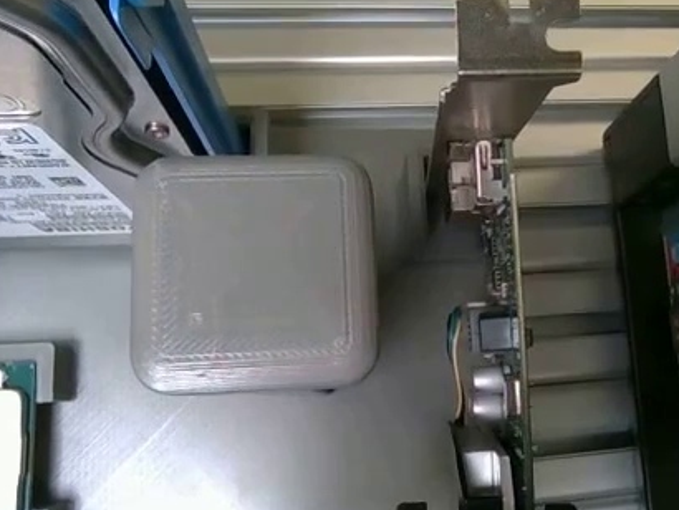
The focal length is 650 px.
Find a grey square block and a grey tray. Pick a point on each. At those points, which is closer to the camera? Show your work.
Grey square block: at (254, 274), depth ≈ 7.4 cm
Grey tray: at (325, 490), depth ≈ 20.4 cm
Comparison: 7.4 < 20.4
Closer to the camera: grey square block
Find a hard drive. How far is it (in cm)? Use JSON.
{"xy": [10, 76], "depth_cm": 9.9}
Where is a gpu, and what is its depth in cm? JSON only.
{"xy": [494, 356], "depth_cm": 14.3}
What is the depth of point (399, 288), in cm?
21.9
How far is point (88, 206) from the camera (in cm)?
16.0
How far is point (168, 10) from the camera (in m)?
0.109
